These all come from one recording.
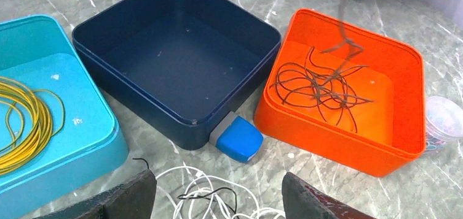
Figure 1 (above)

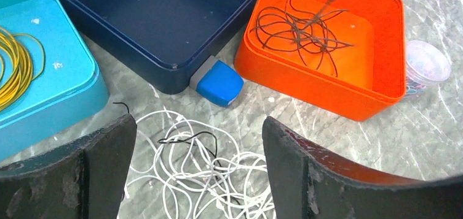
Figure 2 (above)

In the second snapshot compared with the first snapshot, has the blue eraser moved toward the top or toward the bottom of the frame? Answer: Toward the top
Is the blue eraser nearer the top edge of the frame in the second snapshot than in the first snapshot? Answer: Yes
